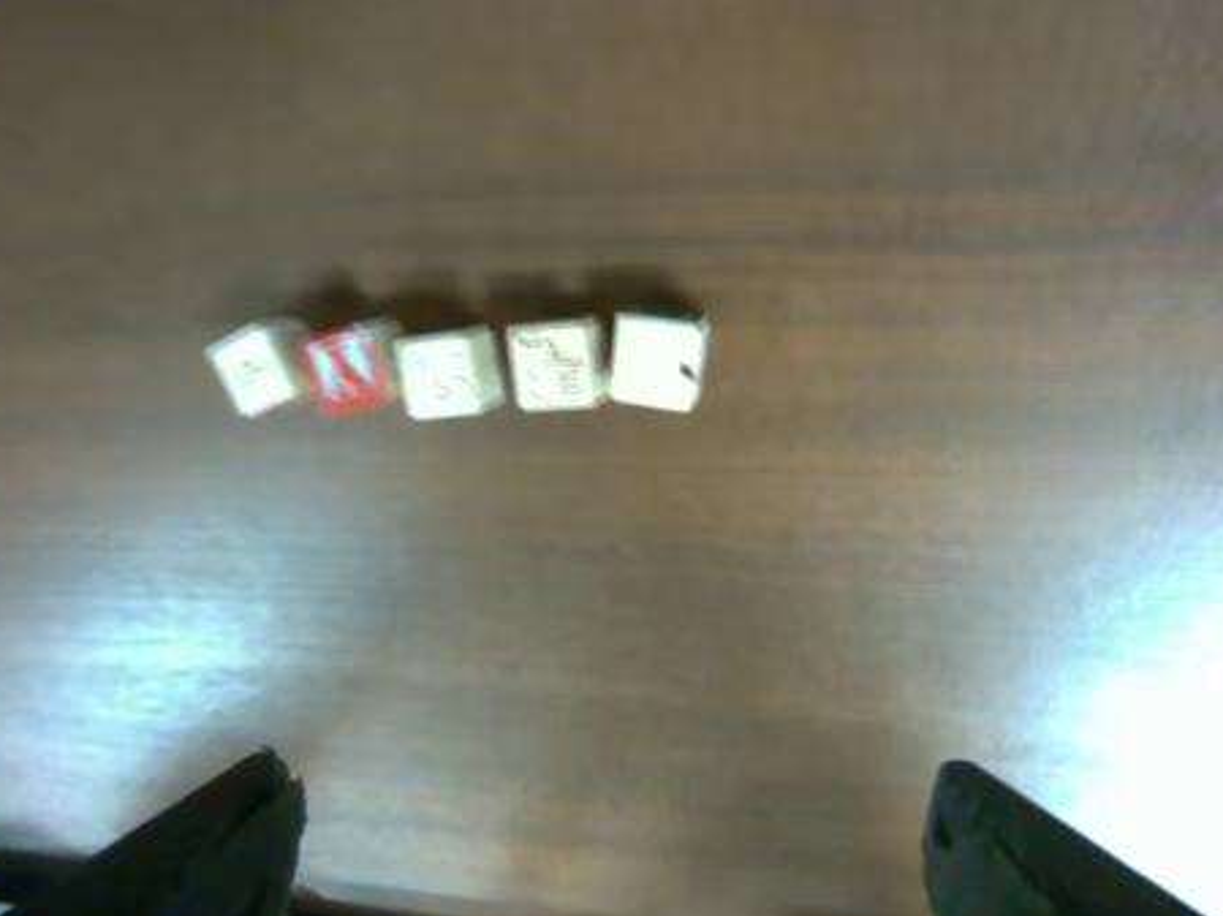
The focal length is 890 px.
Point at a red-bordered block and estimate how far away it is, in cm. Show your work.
Pixel: (351, 349)
Edge pixels: (345, 327), (365, 409)
Apparent span = sqrt((365 - 345)^2 + (409 - 327)^2) = 84 px
Physical span ≈ 3.3 cm
Distance from the camera = focal length * physical span / apparent span = 890 * 3.3 / 84 = 35.0 cm
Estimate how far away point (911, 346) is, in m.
0.323
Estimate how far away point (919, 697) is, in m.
0.360
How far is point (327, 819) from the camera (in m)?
0.460
